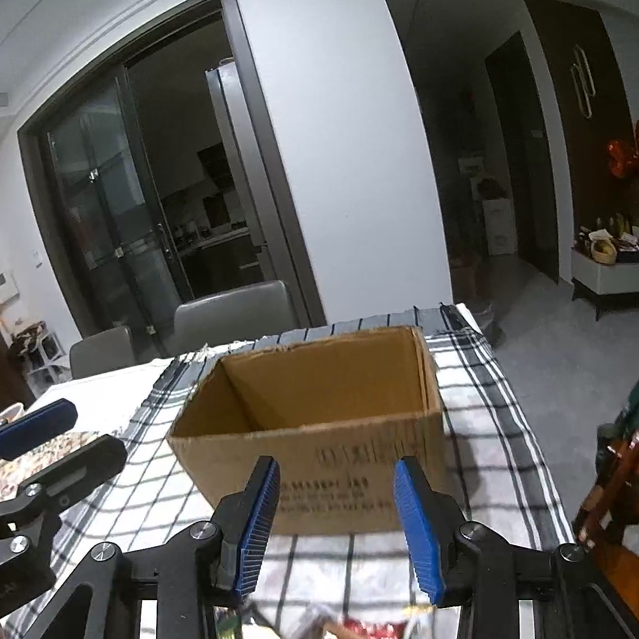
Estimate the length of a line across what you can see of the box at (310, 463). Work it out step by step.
Real size ≈ 20.2 cm
Edges: (291, 345), (322, 533)
Size in the image = sqrt((322 - 291)^2 + (533 - 345)^2) = 191 px
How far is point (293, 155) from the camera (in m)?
1.212
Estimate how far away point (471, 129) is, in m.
2.683
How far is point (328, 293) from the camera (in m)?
1.550
